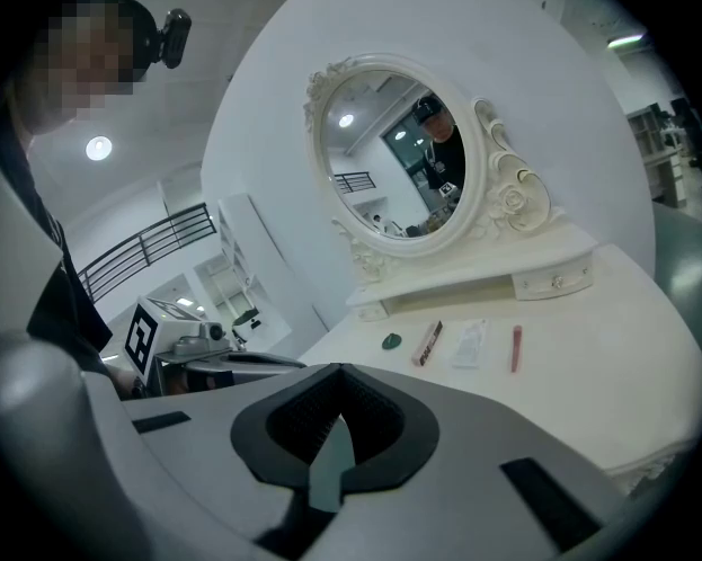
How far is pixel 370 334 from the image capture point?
553 mm

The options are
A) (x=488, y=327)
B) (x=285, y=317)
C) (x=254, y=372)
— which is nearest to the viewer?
(x=254, y=372)

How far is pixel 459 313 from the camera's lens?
0.385 m

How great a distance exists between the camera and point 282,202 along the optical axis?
3.055 feet

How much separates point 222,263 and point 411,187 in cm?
404.1

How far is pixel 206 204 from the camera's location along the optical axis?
2544mm

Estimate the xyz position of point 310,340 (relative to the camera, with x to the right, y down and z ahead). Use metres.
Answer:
(-0.313, 0.469, 1.256)

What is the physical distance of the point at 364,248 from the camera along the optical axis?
0.654 meters

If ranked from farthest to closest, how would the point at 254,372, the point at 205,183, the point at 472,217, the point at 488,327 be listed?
the point at 205,183, the point at 472,217, the point at 488,327, the point at 254,372

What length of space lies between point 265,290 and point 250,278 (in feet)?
0.928

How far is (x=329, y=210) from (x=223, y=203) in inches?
39.57

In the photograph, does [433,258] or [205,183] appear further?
[205,183]

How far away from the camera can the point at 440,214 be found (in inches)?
17.44

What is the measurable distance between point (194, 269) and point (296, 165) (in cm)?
308.6

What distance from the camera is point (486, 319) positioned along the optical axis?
308 mm

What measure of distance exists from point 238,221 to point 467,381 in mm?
1482

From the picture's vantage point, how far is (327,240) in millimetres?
836

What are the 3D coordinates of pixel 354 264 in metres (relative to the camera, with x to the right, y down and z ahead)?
(0.015, -0.071, 0.733)

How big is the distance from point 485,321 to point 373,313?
365 millimetres

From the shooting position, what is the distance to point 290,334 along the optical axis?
117.3 cm

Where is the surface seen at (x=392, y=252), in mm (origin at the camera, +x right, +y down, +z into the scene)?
(144, -95, 573)

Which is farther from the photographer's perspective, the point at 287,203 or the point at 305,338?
the point at 305,338

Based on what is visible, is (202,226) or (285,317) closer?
(285,317)
